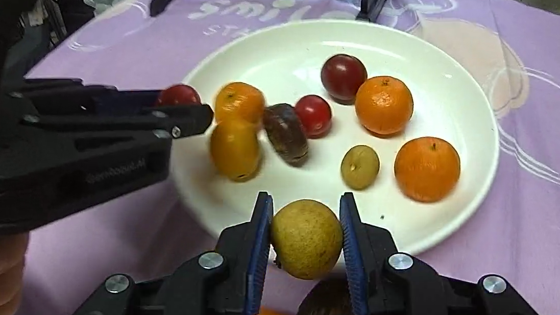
[request] With x increasing rightward in the image, would sorting the list [the tangerine at x=428, y=162, the dark brown fruit at x=283, y=127] by ascending x leave it unchanged?
[reply] No.
[request] A box must be placed so both the dark brown fruit at x=283, y=127 and the tangerine at x=428, y=162 are to its right in the image. Which one should it sit just beside, the dark brown fruit at x=283, y=127 or the tangerine at x=428, y=162?
[reply] The dark brown fruit.
